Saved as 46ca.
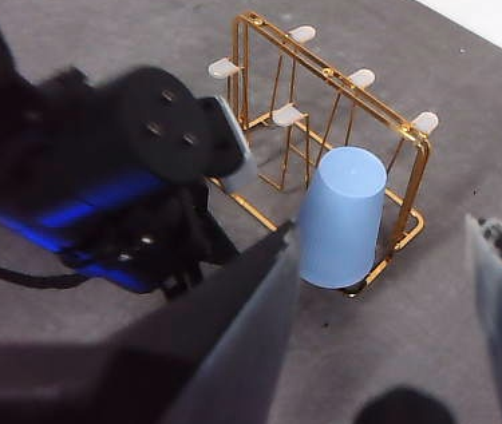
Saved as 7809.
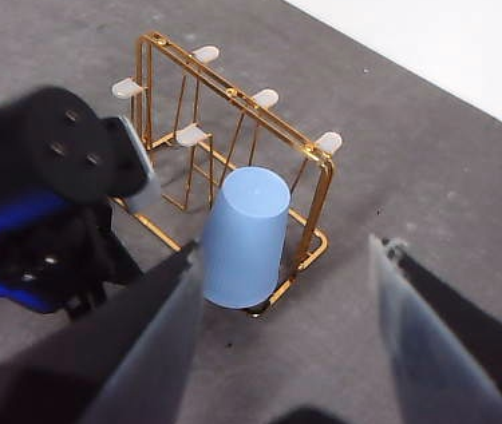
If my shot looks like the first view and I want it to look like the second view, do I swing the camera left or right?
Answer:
right
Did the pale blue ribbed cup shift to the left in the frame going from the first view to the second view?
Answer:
yes
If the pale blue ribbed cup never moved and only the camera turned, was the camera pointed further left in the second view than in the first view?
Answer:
no
